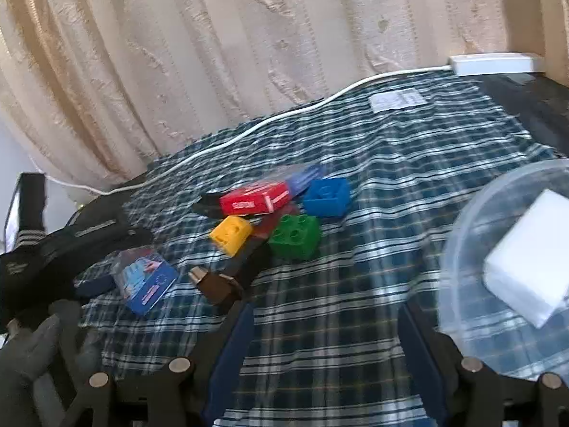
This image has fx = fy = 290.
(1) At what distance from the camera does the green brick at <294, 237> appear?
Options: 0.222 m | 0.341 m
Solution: 0.222 m
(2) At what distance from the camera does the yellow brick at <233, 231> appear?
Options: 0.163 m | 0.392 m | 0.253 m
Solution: 0.253 m
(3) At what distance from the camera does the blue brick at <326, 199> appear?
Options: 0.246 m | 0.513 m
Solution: 0.246 m
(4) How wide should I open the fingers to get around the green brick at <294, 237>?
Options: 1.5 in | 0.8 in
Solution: 1.5 in
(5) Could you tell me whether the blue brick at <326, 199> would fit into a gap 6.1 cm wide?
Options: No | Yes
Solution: Yes
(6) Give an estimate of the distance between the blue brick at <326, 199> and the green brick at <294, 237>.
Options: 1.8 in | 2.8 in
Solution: 1.8 in
